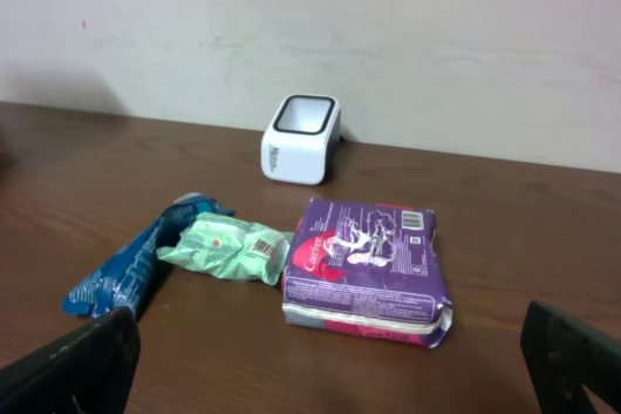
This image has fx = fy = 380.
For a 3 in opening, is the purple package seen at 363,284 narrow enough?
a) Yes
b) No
b
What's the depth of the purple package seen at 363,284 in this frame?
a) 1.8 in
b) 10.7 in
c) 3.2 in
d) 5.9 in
b
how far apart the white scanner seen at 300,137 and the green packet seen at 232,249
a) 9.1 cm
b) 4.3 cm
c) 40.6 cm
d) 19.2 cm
d
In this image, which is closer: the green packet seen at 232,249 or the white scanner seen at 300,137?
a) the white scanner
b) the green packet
b
